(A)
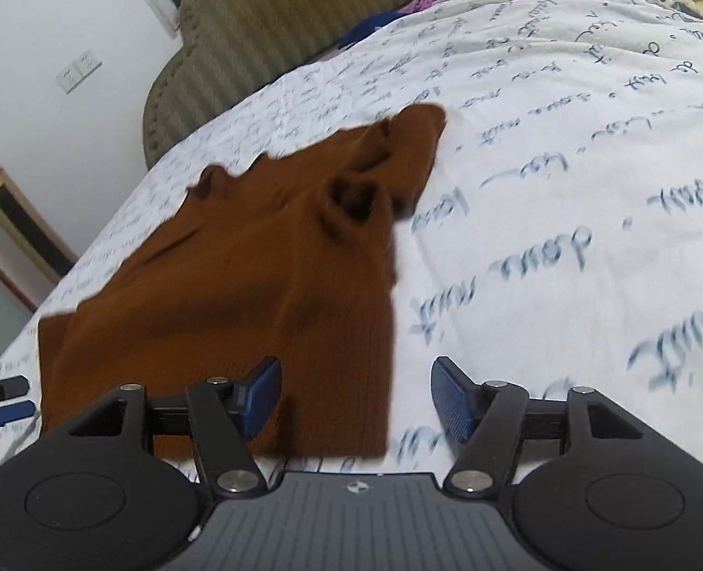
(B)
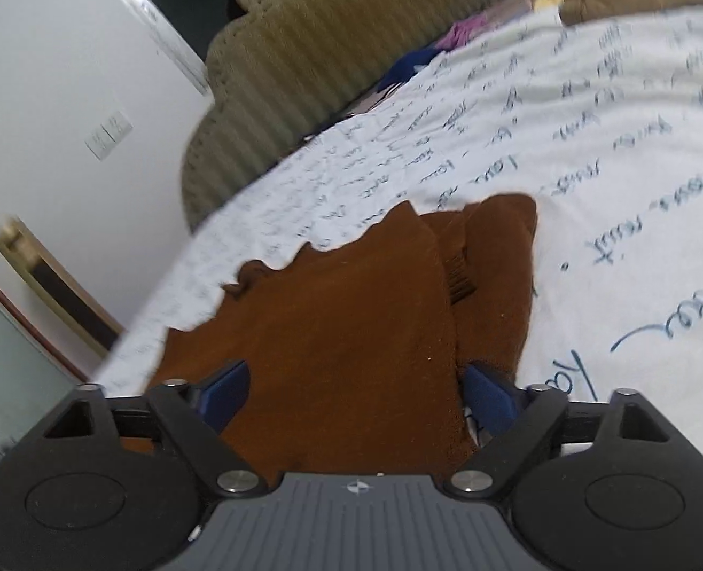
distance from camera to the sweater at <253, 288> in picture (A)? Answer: That's 21.6 cm.
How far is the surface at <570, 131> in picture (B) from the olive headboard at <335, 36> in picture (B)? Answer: About 143.3 cm, straight-line.
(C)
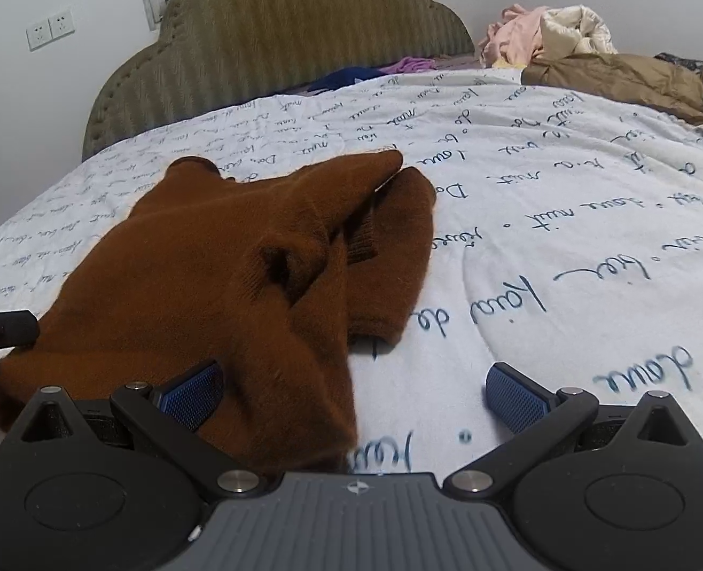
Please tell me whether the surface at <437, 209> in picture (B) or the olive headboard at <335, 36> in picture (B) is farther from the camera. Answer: The olive headboard at <335, 36> in picture (B) is the more distant one.
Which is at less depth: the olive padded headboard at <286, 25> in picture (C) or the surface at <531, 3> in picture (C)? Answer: the olive padded headboard at <286, 25> in picture (C)
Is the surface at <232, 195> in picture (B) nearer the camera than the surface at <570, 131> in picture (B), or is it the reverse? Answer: The surface at <570, 131> in picture (B) is nearer the lens.
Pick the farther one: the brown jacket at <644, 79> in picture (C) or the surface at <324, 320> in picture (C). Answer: That's the brown jacket at <644, 79> in picture (C).
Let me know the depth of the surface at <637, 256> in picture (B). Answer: About 14.7 cm from the camera.
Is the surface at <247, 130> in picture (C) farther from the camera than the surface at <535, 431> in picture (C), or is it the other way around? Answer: The surface at <247, 130> in picture (C) is more distant.
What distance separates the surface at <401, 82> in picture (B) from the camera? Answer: Roughly 111.1 cm.
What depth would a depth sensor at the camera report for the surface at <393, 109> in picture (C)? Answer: About 52.6 cm from the camera.
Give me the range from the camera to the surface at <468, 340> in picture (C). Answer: Approximately 16.4 cm.
